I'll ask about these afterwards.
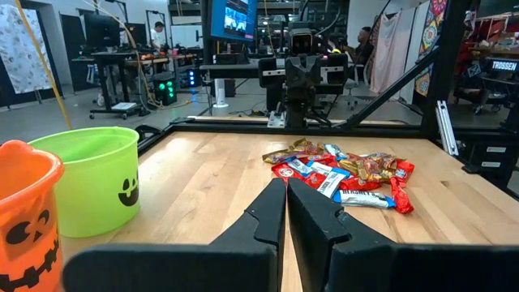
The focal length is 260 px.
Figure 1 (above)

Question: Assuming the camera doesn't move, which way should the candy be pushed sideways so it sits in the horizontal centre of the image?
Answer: Left.

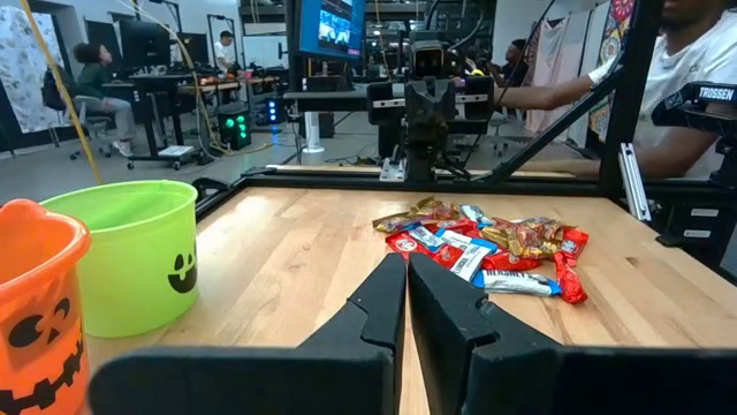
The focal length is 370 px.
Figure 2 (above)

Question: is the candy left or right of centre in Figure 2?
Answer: Right.

